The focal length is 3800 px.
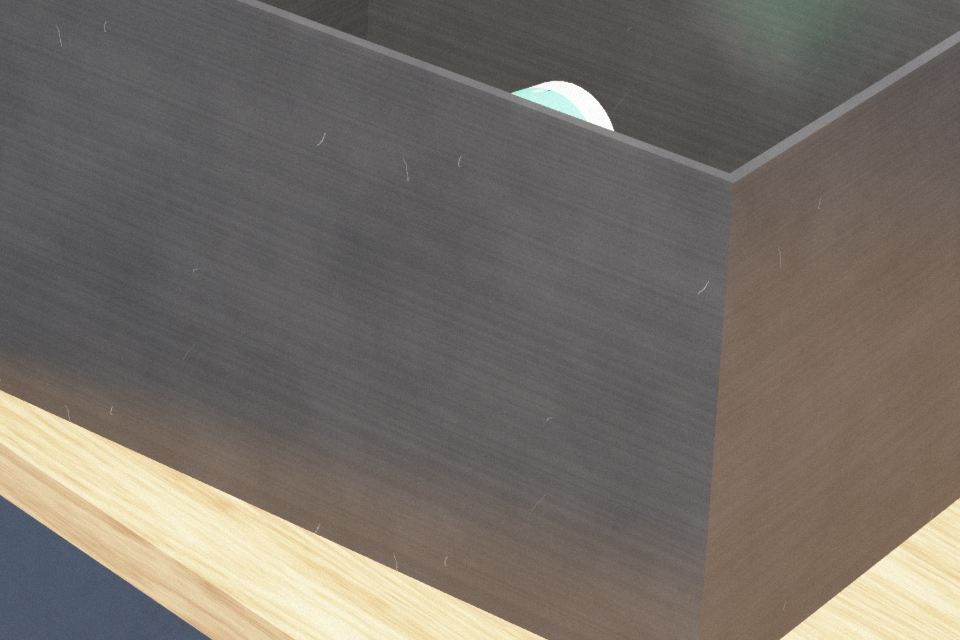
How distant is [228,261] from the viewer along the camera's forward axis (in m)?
1.479

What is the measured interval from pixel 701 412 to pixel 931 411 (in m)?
0.173

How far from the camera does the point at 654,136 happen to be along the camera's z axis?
5.626ft

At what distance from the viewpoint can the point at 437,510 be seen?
1.460 metres

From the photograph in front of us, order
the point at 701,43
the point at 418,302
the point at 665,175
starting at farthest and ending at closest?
1. the point at 701,43
2. the point at 418,302
3. the point at 665,175

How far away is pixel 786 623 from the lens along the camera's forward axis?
57.27 inches

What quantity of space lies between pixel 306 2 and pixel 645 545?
445 mm

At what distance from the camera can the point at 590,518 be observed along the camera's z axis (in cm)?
141.0

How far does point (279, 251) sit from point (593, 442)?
0.153m

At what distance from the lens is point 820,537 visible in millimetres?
1454

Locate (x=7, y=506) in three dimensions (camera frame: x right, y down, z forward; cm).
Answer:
(-38.1, 15.0, 306.4)

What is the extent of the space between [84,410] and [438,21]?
0.304 metres

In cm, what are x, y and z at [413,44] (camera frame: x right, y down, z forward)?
(-3.1, -12.9, 178.5)

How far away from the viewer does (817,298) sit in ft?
4.546

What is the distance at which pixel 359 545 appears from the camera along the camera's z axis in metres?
1.495

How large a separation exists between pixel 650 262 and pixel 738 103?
347 millimetres

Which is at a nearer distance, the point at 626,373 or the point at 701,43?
the point at 626,373

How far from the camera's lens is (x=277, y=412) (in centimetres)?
149.5

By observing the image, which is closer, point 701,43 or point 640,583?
point 640,583

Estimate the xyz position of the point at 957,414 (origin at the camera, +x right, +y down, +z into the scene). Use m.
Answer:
(0.191, 0.038, 1.519)

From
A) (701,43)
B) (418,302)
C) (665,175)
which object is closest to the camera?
(665,175)

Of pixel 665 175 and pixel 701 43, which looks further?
pixel 701 43

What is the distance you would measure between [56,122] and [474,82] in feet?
0.720
